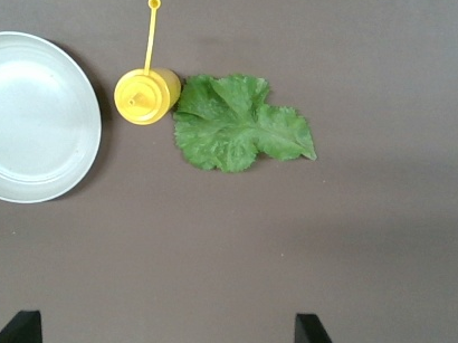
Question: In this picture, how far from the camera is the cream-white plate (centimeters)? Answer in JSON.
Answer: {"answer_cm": 51.4}

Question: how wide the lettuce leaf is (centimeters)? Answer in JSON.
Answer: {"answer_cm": 10.5}

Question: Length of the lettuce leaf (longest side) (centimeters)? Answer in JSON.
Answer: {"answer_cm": 15.1}

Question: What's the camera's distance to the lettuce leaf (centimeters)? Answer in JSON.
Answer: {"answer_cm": 49.8}

